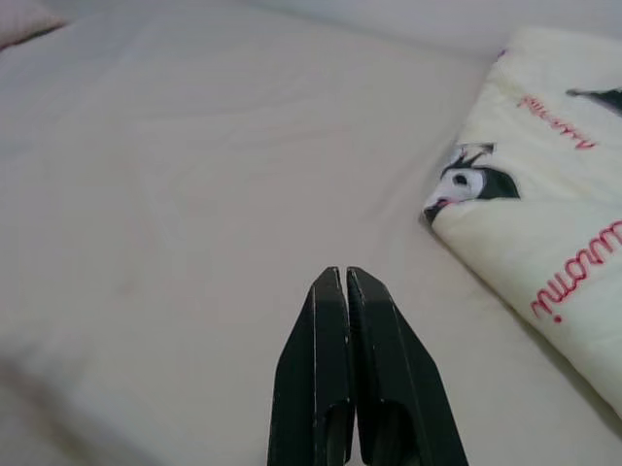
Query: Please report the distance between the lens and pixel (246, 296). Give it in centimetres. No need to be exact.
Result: around 42 centimetres
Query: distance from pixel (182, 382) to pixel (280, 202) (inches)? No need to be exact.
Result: around 10 inches
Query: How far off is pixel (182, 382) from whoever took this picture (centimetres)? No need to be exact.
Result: around 36 centimetres
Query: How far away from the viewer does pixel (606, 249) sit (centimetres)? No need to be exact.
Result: around 36 centimetres
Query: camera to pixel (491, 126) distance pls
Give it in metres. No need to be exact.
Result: around 0.55 metres
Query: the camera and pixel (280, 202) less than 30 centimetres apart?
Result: no
